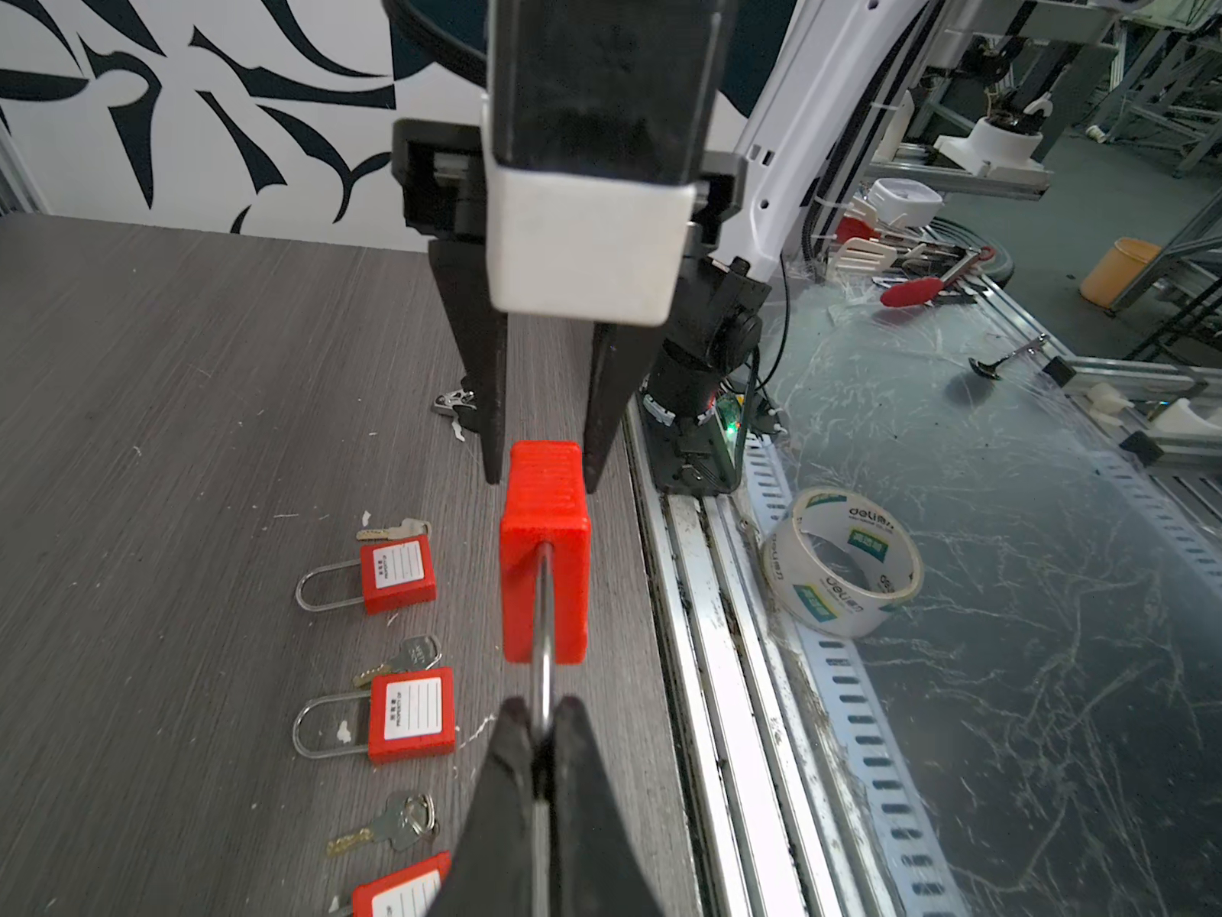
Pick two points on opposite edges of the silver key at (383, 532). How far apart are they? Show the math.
Real size ≈ 5.3 cm
Edge pixels: (357, 538), (430, 523)
Size in pixels = √((430 - 357)² + (538 - 523)²) = 75 px
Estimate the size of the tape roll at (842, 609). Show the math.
Real size ≈ 9.8 cm
Edge pixels: (800, 618), (883, 510)
Size in pixels = √((883 - 800)² + (618 - 510)²) = 136 px
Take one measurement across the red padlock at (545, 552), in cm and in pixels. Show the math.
Real size ≈ 2.0 cm
Edge pixels: (499, 552), (589, 552)
Size in pixels = 589 - 499 = 90 px
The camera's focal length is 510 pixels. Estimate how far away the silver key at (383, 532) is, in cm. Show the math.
Depth = focal length · real size / size in pixels = 510 · 5.3 / 75 = 36.0 cm
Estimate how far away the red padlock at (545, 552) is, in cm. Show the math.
Depth = focal length · real size / size in pixels = 510 · 2.0 / 90 = 11.3 cm
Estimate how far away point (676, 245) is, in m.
0.084
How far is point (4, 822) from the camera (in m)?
0.249
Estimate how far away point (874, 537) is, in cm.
37.7
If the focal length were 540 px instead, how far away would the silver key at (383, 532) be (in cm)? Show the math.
Depth = focal length · real size / size in pixels = 540 · 5.3 / 75 = 38.2 cm
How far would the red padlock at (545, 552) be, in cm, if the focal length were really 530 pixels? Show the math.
Depth = focal length · real size / size in pixels = 530 · 2.0 / 90 = 11.8 cm
